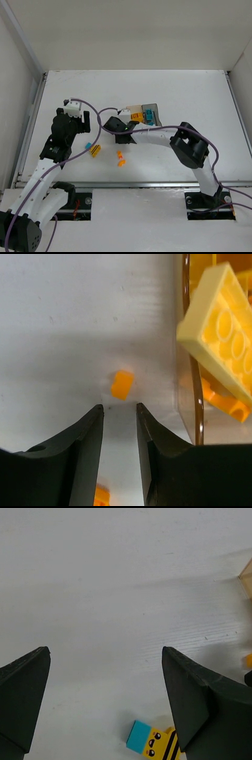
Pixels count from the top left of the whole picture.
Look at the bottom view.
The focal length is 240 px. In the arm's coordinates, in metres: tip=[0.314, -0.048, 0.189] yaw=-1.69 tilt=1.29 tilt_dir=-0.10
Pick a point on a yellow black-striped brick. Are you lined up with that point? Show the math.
Yellow black-striped brick: pixel (163, 748)
Where the gripper would land if lowered vertically: (117, 690)
Error right in the image ≈ 0.051 m
Error up in the image ≈ -0.067 m
Image right, in the arm's axes = (cos(yaw), sin(yaw)) = (cos(-1.69), sin(-1.69)) = (-0.119, -0.993)
Image up, in the arm's axes = (-sin(yaw), cos(yaw)) = (0.993, -0.119)
Move = error right × image right + error up × image up = 0.051 × (-0.119, -0.993) + (-0.067) × (0.993, -0.119) = (-0.073, -0.043) m
New position = tip + move = (0.314, -0.048) + (-0.073, -0.043) = (0.241, -0.091) m
Length of the move = √((-0.073)² + (-0.043)²) = 0.085 m
Lined up (within 0.02 m)? 0.085 ≥ 0.02, so no
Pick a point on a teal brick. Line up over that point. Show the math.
Teal brick: pixel (137, 734)
Where the gripper would land if lowered vertically: (117, 690)
Error right in the image ≈ 0.022 m
Error up in the image ≈ -0.053 m
Image right, in the arm's axes = (cos(yaw), sin(yaw)) = (cos(-1.69), sin(-1.69)) = (-0.119, -0.993)
Image up, in the arm's axes = (-sin(yaw), cos(yaw)) = (0.993, -0.119)
Move = error right × image right + error up × image up = 0.022 × (-0.119, -0.993) + (-0.053) × (0.993, -0.119) = (-0.055, -0.016) m
New position = tip + move = (0.314, -0.048) + (-0.055, -0.016) = (0.259, -0.064) m
Length of the move = √((-0.055)² + (-0.016)²) = 0.057 m
Lined up already (within 0.02 m)? 0.057 ≥ 0.02, so no
